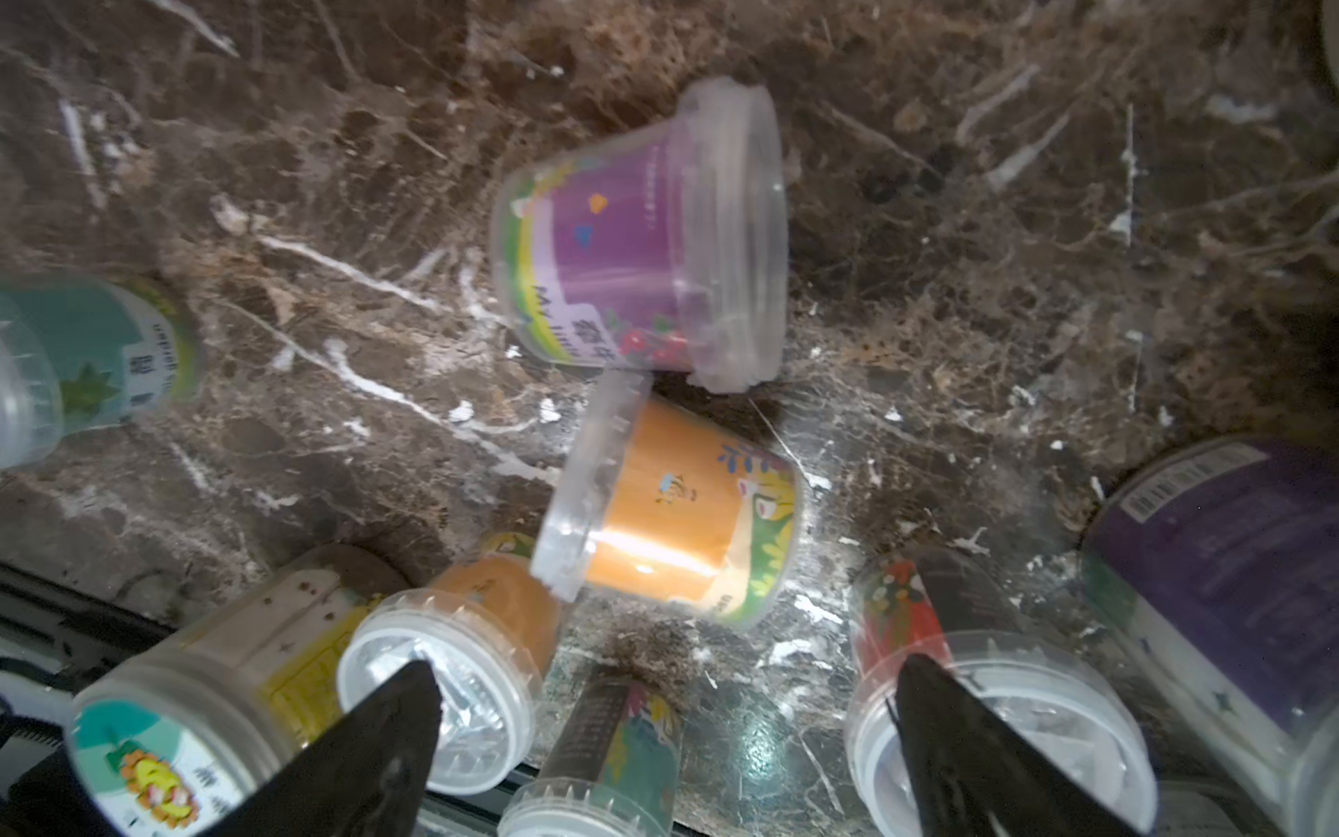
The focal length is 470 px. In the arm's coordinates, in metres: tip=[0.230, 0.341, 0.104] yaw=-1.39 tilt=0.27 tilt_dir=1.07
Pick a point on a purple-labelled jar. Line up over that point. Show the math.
Purple-labelled jar: pixel (1216, 552)
Where the gripper would land: (696, 579)
Offset right in the image ~ 0.132 m
Offset up in the image ~ 0.010 m
Image right, in the arm's axes = (cos(yaw), sin(yaw)) = (cos(-1.39), sin(-1.39)) = (0.180, -0.984)
Image up, in the arm's axes = (-sin(yaw), cos(yaw)) = (0.984, 0.180)
Move = offset right * image right + offset up * image up = 0.132 * (0.180, -0.984) + 0.010 * (0.984, 0.180) = (0.034, -0.128) m
New position = tip + move = (0.230, 0.341) + (0.034, -0.128) = (0.264, 0.213) m
Distance to move = sqrt(0.034**2 + (-0.128)**2) = 0.132 m
Lined up before moving (within 0.02 m)? 0.132 >= 0.02, so no
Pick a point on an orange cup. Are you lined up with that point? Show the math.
Orange cup: pixel (673, 520)
Where the gripper would land: (696, 579)
Offset right in the image ~ -0.007 m
Offset up in the image ~ 0.016 m
Image right, in the arm's axes = (cos(yaw), sin(yaw)) = (cos(-1.39), sin(-1.39)) = (0.180, -0.984)
Image up, in the arm's axes = (-sin(yaw), cos(yaw)) = (0.984, 0.180)
Move = offset right * image right + offset up * image up = -0.007 * (0.180, -0.984) + 0.016 * (0.984, 0.180) = (0.014, 0.010) m
New position = tip + move = (0.230, 0.341) + (0.014, 0.010) = (0.244, 0.351) m
Distance to move = sqrt(0.014**2 + 0.010**2) = 0.017 m
Lined up (within 0.02 m)? 0.017 < 0.02, so yes
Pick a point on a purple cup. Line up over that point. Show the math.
Purple cup: pixel (636, 240)
Where the gripper would land: (696, 579)
Offset right in the image ~ -0.016 m
Offset up in the image ~ 0.081 m
Image right, in the arm's axes = (cos(yaw), sin(yaw)) = (cos(-1.39), sin(-1.39)) = (0.180, -0.984)
Image up, in the arm's axes = (-sin(yaw), cos(yaw)) = (0.984, 0.180)
Move = offset right * image right + offset up * image up = -0.016 * (0.180, -0.984) + 0.081 * (0.984, 0.180) = (0.077, 0.030) m
New position = tip + move = (0.230, 0.341) + (0.077, 0.030) = (0.307, 0.371) m
Distance to move = sqrt(0.077**2 + 0.030**2) = 0.083 m
Lined up before moving (within 0.02 m)? 0.083 >= 0.02, so no
